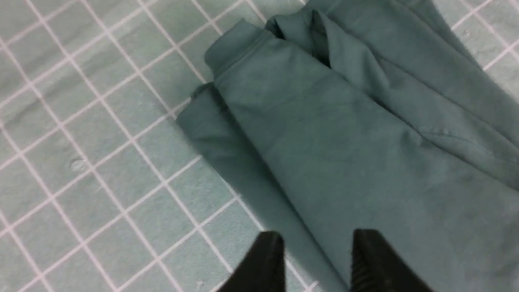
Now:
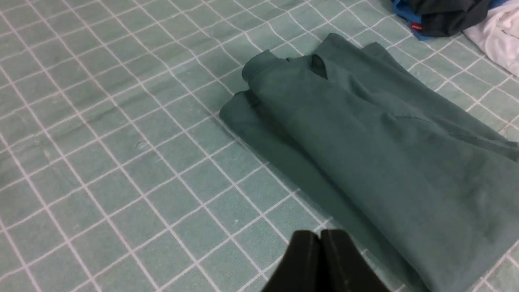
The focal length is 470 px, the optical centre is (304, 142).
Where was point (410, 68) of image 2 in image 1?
[456, 24]
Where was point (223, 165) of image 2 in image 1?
[184, 197]
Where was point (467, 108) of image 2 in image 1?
out of view
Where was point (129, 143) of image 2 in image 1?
[60, 161]
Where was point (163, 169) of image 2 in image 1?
[106, 204]
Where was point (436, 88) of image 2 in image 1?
[488, 62]
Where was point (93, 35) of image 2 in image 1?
out of view
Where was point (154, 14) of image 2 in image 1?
out of view
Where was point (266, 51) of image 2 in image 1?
[244, 13]
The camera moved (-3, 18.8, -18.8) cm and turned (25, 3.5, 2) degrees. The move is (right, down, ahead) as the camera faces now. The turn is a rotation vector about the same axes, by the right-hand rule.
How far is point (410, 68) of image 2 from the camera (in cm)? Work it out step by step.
Match in image 1: (456, 24)
Lens distortion: small
With the camera's turn undone = (456, 24) rotated by (-25, -3.5, -2) degrees = (422, 228)
Shift in y = 228 - 68 = 160 px
Pixels from centre = 228 - 142 = 86 px
Depth = (focal length × move down - pixels from centre × move ahead) / shift = (470 × 18.8 - 86 × (-18.8)) / 160 = (8836 - (-1616.8)) / 160 = 10452.8 / 160 = 65.3 cm
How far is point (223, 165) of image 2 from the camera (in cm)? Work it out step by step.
Match in image 1: (184, 197)
Lens distortion: small
With the camera's turn undone = (184, 197) rotated by (-25, -3.5, -2) degrees = (135, 442)
Shift in y = 442 - 165 = 277 px
Pixels from centre = 442 - 142 = 300 px
Depth = (focal length × move down - pixels from centre × move ahead) / shift = (470 × 18.8 - 300 × (-18.8)) / 277 = (8836 - (-5640)) / 277 = 14476 / 277 = 52.3 cm
